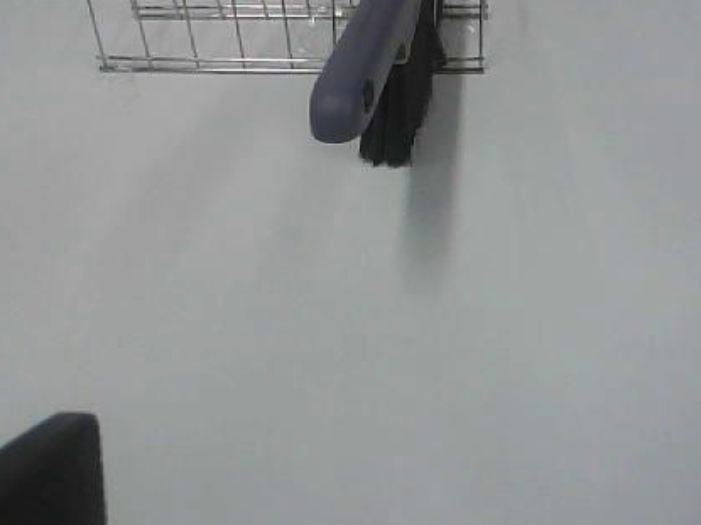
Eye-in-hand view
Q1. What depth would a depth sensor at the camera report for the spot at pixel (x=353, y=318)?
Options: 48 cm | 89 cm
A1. 48 cm

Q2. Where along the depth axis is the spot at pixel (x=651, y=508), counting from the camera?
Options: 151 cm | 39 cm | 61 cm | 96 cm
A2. 39 cm

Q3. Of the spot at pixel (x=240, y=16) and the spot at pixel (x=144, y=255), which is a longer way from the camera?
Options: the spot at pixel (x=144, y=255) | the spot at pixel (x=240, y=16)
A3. the spot at pixel (x=240, y=16)

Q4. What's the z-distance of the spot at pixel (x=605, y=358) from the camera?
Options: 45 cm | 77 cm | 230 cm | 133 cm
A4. 45 cm

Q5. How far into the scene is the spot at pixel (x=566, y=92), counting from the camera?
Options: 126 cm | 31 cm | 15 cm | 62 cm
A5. 62 cm

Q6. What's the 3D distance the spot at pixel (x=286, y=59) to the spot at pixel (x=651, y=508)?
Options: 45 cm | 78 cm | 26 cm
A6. 45 cm

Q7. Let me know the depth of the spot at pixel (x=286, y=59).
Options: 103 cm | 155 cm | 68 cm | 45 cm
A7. 68 cm

